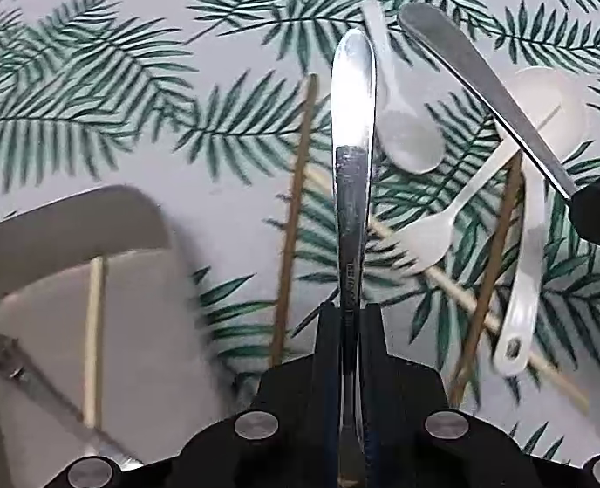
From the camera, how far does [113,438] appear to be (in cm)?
21.9

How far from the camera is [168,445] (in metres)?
0.218

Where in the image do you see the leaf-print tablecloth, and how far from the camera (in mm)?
[3,81], 329 mm

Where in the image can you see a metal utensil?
[352, 153]

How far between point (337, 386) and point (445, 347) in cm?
15.3

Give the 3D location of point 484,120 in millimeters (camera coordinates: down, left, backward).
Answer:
(-70, -106, -290)

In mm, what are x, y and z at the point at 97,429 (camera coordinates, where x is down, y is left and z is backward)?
(85, 92, -221)

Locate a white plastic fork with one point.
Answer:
(431, 234)

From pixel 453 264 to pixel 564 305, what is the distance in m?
0.060

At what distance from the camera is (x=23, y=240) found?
22.6cm

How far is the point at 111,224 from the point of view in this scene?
0.773ft

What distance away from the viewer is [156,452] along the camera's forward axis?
0.216m

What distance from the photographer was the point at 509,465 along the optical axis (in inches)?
2.76

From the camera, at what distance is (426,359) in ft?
0.764

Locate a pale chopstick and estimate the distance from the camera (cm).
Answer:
(93, 335), 24.0 cm

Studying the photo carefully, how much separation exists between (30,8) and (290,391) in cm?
40.8

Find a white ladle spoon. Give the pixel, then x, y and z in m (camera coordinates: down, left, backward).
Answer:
(544, 109), at (-0.077, -0.143, -0.284)

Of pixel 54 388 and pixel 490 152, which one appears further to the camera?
pixel 490 152

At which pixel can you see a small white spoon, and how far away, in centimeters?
(403,125), 28.9 centimeters

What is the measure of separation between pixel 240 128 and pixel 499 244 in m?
0.154

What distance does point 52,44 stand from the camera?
341 mm

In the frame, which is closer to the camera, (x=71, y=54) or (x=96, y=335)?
(x=96, y=335)

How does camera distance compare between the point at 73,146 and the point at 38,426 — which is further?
the point at 73,146
